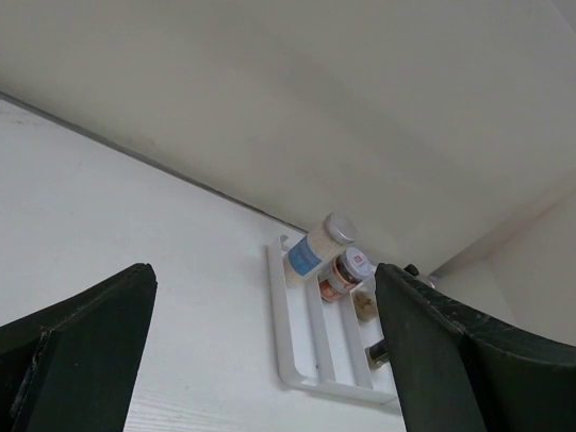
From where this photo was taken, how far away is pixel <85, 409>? 0.09 m
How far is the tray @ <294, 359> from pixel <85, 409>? 0.52 m
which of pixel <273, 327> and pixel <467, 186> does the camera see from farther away pixel <467, 186>
